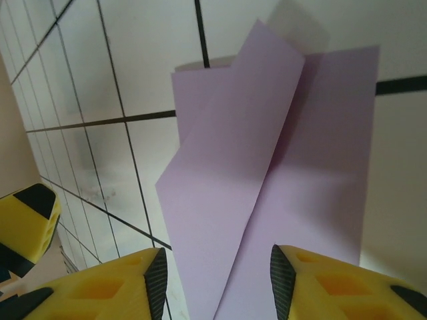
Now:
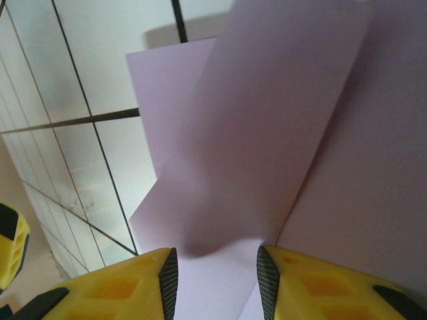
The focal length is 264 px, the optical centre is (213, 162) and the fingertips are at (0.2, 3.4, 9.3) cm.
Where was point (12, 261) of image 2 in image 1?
[44, 238]
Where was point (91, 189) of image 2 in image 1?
[114, 181]
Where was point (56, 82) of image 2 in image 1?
[95, 88]
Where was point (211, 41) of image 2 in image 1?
[225, 68]
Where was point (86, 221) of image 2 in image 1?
[105, 211]
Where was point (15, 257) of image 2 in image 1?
[47, 235]
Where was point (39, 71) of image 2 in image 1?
[79, 78]
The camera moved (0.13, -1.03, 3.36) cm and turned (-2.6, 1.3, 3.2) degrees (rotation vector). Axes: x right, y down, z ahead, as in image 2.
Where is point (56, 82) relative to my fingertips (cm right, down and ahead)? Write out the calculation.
Match in image 1: (95, 88)
Lens distortion: small
Corrected for the turn = (95, 88) rotated by (2.6, -1.3, -3.2) degrees = (82, 81)
Disparity in x = 82 - 56 = 26 px
Pixels from centre = 82 - 213 = -131 px
Depth = (focal length * move right - pixels from centre * move ahead) / disparity = (264 * 0.13 - (-131) * 3.36) / 26 = (34.32 - (-440.16)) / 26 = 474.48 / 26 = 18.2 cm
Right of the camera = (x - centre x) * depth / focal length = (56 - 213) * 18.2 / 264 = -10.8 cm
Down from the camera = (y - centre y) * depth / focal length = (82 - 162) * 18.2 / 264 = -5.5 cm
From the fingertips = (right, down, depth) - fingertips = (-10.8, -5.5, 18.2) - (0.2, 3.4, 9.3) = (-11.0, -8.9, 8.9) cm
Between the fingers? no
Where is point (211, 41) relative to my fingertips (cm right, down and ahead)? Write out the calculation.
Match in image 1: (225, 68)
Lens distortion: small
Corrected for the turn = (225, 68) rotated by (2.6, -1.3, -3.2) degrees = (213, 54)
Disparity in y = 54 - 41 = 13 px
Pixels from centre = 54 - 162 = -108 px
Depth = (focal length * move down - pixels from centre * move ahead) / disparity = (264 * (-1.03) - (-108) * 3.36) / 13 = (-271.92 - (-362.88)) / 13 = 90.96 / 13 = 7.0 cm
Right of the camera = (x - centre x) * depth / focal length = (211 - 213) * 7.0 / 264 = -0.1 cm
Down from the camera = (y - centre y) * depth / focal length = (41 - 162) * 7.0 / 264 = -3.2 cm
From the fingertips = (right, down, depth) - fingertips = (-0.1, -3.2, 7.0) - (0.2, 3.4, 9.3) = (-0.3, -6.6, -2.3) cm
Between the fingers? no
